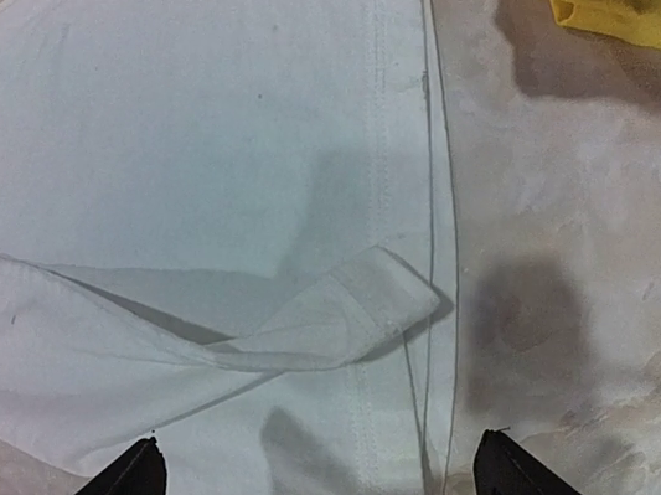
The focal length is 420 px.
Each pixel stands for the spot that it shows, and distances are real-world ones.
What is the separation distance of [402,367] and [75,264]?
0.157 m

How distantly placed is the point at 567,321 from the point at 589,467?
0.057 m

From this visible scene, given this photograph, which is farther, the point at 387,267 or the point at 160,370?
the point at 160,370

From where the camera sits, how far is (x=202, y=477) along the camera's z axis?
158mm

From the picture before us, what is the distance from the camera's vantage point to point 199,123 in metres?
0.163

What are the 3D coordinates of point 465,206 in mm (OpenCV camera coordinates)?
(45, -14, 136)

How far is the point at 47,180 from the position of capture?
0.614 ft

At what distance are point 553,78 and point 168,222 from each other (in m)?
0.159

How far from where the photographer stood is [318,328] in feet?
0.482

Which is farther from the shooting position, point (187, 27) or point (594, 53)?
point (187, 27)

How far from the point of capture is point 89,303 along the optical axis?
175 millimetres

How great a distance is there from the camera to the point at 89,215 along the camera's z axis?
0.177 metres

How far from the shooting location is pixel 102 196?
0.575 ft

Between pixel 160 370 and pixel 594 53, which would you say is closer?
pixel 594 53

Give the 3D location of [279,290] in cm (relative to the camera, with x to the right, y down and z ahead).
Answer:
(-1.8, 1.6, 15.1)

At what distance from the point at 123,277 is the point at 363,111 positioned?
12.2 cm

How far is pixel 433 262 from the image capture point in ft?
0.452

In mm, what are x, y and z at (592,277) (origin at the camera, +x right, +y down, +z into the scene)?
(88, 10, 124)

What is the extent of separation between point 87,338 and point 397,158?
0.527ft

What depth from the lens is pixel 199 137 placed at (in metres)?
0.162

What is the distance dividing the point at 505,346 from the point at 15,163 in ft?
0.869
